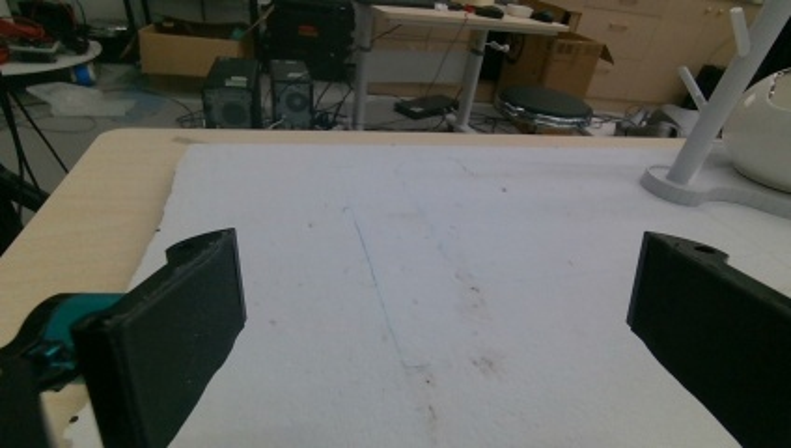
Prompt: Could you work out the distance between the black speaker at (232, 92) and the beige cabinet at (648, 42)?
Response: Around 250.2 centimetres.

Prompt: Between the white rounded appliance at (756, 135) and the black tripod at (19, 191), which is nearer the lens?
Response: The white rounded appliance.

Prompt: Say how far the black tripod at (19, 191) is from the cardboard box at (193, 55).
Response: Around 139.7 centimetres.

